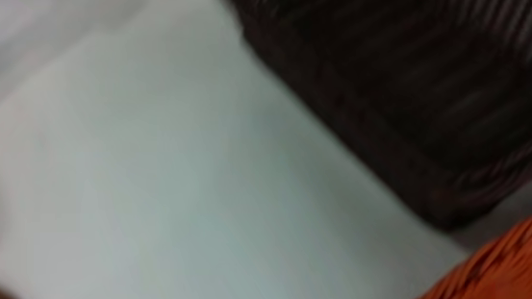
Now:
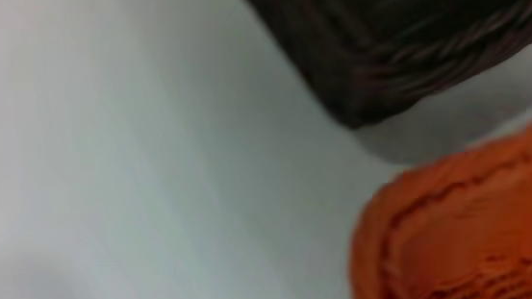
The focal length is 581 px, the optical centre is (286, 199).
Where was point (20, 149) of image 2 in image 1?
[199, 277]
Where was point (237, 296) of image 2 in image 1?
out of view
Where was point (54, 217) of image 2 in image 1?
out of view
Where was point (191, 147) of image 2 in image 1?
[319, 263]
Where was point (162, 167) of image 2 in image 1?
[298, 280]
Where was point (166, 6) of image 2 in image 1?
[291, 164]
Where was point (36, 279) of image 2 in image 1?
out of view
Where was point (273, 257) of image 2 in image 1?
out of view
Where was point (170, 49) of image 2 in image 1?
[296, 194]
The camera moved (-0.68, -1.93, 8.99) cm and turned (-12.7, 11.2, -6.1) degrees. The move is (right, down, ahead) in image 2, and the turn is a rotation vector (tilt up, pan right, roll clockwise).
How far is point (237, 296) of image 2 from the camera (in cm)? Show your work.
Match in image 1: out of view, so can't triangulate
Depth by eye: about 27.1 cm
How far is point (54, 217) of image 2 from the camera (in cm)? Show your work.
Match in image 1: out of view, so can't triangulate
Depth by eye: about 27.3 cm
